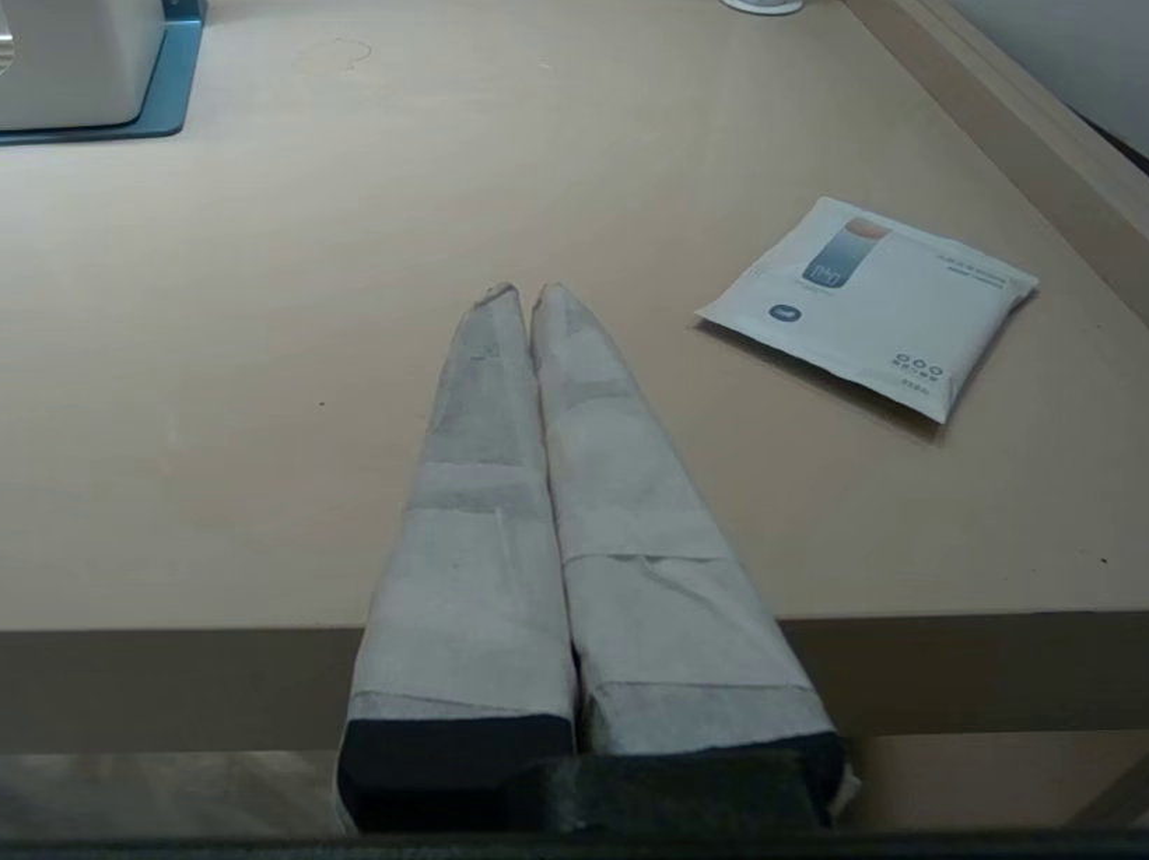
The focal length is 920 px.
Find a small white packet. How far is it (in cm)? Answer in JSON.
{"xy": [869, 304], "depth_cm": 38.0}
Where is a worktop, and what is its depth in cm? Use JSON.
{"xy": [112, 413], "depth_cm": 33.8}
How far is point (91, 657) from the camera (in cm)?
28.3
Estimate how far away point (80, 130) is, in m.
0.492
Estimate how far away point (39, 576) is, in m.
0.286
